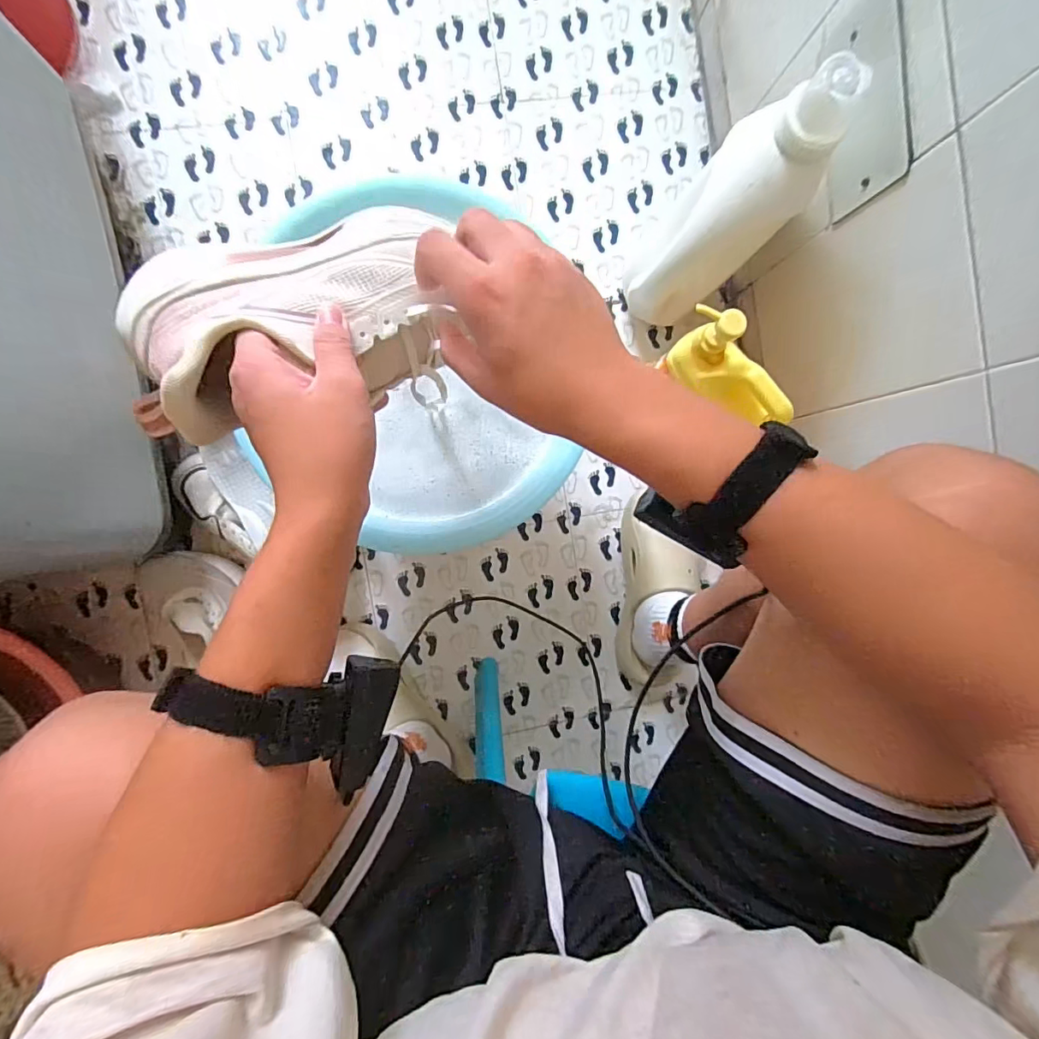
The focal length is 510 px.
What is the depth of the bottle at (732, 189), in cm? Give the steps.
Endpoints: (858, 58), (636, 320)
Physical span ~ 35.6 cm
Apparent span = sqrt((858 - 636)**2 + (320 - 58)**2) = 343 px
Distance from the camera = focal length * physical span / apparent span = 510 * 35.6 / 343 = 52.9 cm
